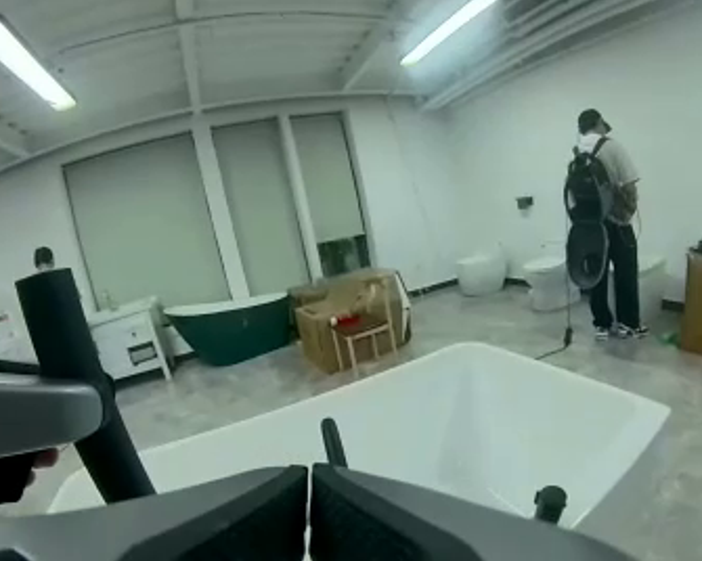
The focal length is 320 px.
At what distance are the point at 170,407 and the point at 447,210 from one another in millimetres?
4166

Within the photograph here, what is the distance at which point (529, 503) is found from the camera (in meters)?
0.798

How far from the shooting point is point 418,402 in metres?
1.090

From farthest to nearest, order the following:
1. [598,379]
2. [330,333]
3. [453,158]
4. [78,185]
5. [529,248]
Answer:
[453,158]
[529,248]
[78,185]
[330,333]
[598,379]

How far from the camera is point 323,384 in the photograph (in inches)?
92.40

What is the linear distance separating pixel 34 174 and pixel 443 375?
14.538 ft

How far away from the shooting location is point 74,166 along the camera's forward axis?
107.95 inches

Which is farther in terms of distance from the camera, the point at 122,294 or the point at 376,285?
the point at 122,294

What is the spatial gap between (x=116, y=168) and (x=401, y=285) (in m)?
3.334

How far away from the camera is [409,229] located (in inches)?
167.92

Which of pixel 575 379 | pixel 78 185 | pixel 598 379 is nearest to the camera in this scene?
pixel 575 379

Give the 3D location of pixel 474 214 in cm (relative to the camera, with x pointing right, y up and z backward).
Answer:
(175.2, 94.5, -437.3)

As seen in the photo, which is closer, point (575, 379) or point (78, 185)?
point (575, 379)

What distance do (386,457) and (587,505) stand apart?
654mm

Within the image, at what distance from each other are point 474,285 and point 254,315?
265.5cm

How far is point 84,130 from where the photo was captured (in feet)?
8.262

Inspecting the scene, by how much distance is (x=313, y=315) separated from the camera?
2496 millimetres

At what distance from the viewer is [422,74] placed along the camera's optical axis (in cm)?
374.4

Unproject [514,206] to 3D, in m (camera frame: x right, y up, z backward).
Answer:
(2.030, 0.939, -3.736)

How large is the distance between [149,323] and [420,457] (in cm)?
277.1

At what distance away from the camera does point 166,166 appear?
124.48 inches

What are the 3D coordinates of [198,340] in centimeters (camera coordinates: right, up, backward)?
(-150.9, -57.9, -285.6)
